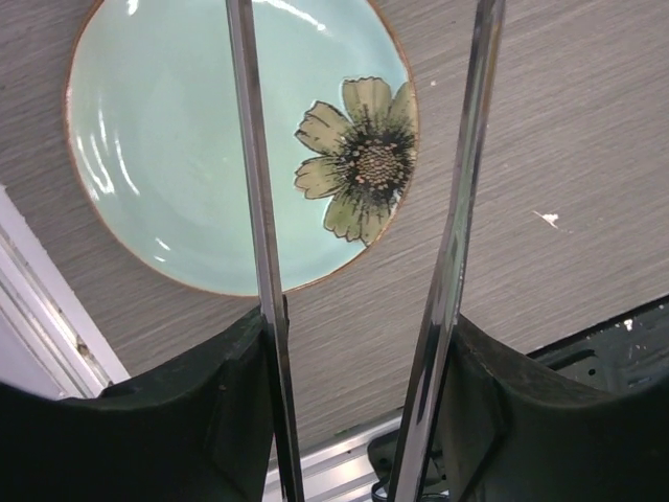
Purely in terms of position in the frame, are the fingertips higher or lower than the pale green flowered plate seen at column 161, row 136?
lower

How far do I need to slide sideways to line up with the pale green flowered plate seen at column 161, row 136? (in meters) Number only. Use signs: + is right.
-0.117

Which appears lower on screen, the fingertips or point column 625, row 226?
the fingertips

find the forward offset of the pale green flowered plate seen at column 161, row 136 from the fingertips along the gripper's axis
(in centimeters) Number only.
14.1

